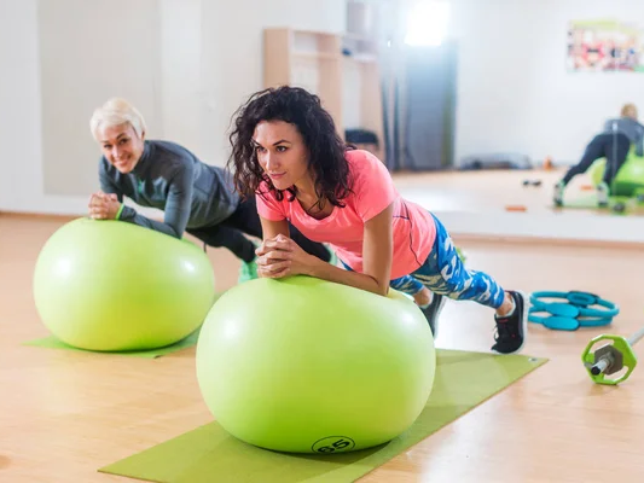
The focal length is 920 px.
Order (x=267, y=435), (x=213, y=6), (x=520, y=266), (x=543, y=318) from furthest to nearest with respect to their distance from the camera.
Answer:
(x=213, y=6)
(x=520, y=266)
(x=543, y=318)
(x=267, y=435)

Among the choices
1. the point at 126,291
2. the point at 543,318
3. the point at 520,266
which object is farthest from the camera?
the point at 520,266

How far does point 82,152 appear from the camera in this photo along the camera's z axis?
7.18 m

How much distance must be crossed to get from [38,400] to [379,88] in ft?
13.9

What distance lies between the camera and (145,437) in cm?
249

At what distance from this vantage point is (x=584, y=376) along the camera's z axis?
3150 mm

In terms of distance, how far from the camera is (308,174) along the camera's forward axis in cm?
239

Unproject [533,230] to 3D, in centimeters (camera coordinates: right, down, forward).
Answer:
(146, -8, 635)

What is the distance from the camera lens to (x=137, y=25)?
6749 mm

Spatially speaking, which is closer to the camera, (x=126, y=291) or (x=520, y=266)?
(x=126, y=291)

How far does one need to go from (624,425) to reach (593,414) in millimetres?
116

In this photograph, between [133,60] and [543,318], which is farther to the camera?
[133,60]

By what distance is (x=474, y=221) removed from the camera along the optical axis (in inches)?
255

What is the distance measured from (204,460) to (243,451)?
0.12m

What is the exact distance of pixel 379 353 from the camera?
7.39 ft

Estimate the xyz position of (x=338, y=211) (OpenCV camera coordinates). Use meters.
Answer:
(0.05, -0.08, 2.46)

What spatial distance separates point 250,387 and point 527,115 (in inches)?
174

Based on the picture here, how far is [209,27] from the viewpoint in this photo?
6.67 metres

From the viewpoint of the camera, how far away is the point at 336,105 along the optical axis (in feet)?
21.8

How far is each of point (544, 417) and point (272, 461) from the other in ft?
2.87

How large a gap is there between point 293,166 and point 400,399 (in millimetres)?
651

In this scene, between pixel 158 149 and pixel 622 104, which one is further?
pixel 622 104

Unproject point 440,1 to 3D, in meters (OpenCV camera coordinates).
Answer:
(0.82, -1.66, 6.35)
